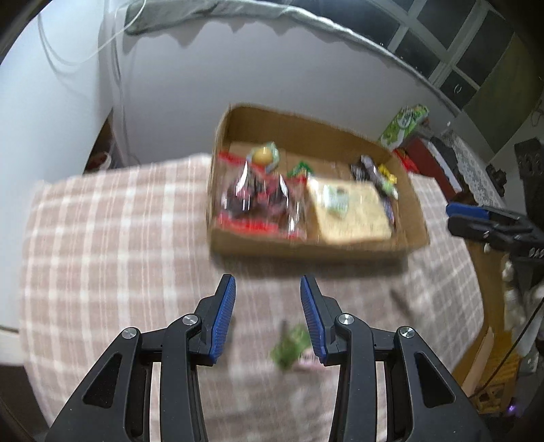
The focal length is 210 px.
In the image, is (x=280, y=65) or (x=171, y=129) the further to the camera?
(x=171, y=129)

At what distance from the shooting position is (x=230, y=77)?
18.97 inches

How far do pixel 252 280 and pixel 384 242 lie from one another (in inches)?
6.09

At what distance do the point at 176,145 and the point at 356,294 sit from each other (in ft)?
2.350

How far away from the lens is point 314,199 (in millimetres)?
212

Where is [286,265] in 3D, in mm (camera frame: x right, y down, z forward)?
(18, 40, 208)

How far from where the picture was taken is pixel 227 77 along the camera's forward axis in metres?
0.481

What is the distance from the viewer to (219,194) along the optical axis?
6.83 inches

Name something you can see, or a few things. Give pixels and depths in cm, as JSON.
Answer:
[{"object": "snack box", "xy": [316, 245], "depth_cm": 16.0}, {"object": "small green packet", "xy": [291, 343], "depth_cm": 16.9}]

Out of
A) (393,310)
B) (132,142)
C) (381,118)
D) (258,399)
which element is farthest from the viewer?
(381,118)

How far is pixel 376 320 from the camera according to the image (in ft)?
0.667

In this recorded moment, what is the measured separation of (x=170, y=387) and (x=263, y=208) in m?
0.151

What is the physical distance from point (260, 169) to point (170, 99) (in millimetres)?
515

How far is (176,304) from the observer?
0.163 metres

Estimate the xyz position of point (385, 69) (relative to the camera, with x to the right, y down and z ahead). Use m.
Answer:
(0.417, -0.557, 0.500)

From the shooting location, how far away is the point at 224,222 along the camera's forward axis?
156 millimetres

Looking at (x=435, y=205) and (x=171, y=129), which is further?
(x=171, y=129)

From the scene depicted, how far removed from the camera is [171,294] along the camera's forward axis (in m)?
0.166
